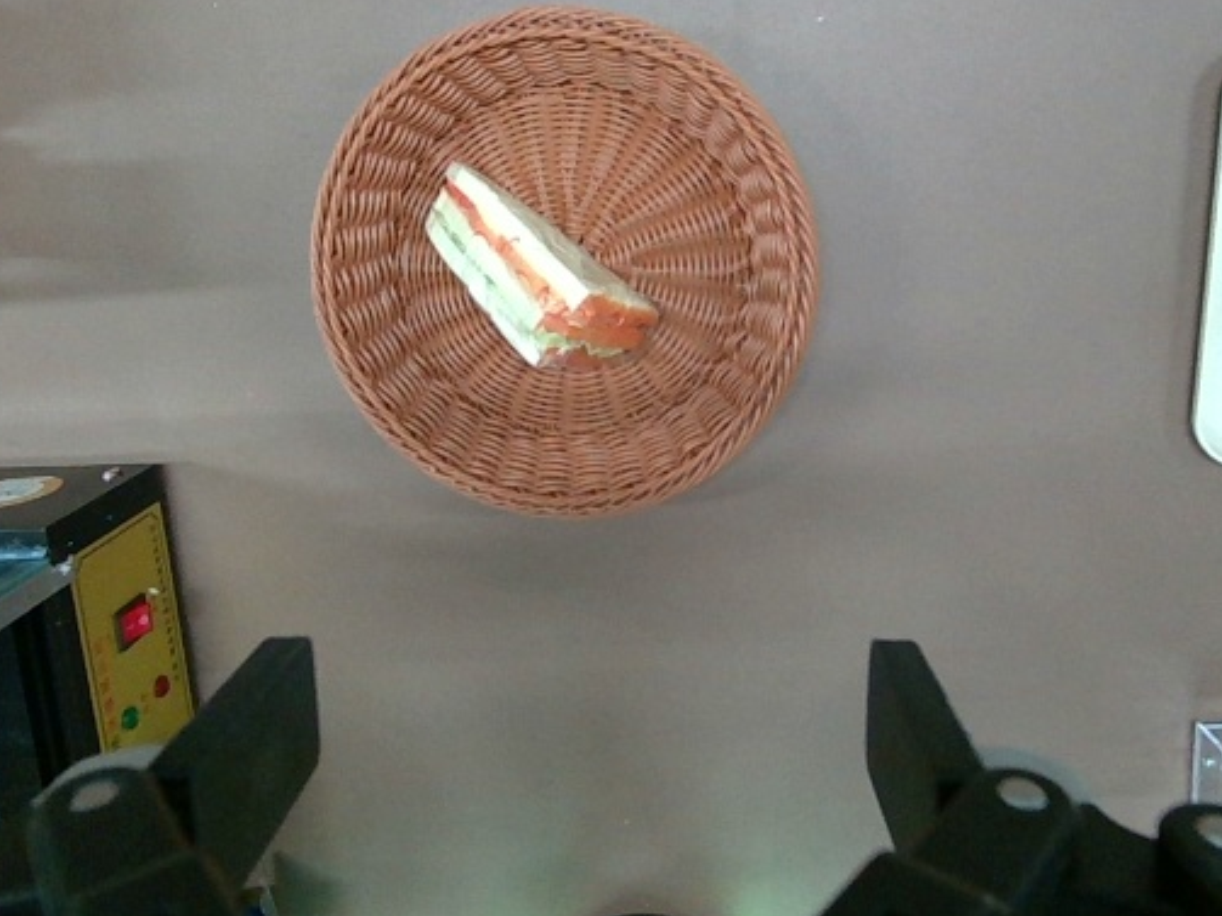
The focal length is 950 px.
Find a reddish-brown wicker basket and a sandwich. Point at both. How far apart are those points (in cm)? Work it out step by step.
Reddish-brown wicker basket: pixel (713, 168), depth ≈ 57.0 cm
Sandwich: pixel (535, 268), depth ≈ 48.9 cm
Gap in the image plane ≈ 11.7 cm
Depth gap = 57.0 - 48.9 = 8.1 cm
Straight-line distance = sqrt(gap in the image plane^2 + depth gap^2) = sqrt(11.7^2 + 8.1^2) = 14.2 cm
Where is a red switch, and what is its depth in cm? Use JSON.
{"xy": [137, 620], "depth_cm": 58.8}
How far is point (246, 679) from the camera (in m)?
0.131
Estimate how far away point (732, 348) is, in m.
0.581
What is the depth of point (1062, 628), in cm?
63.9
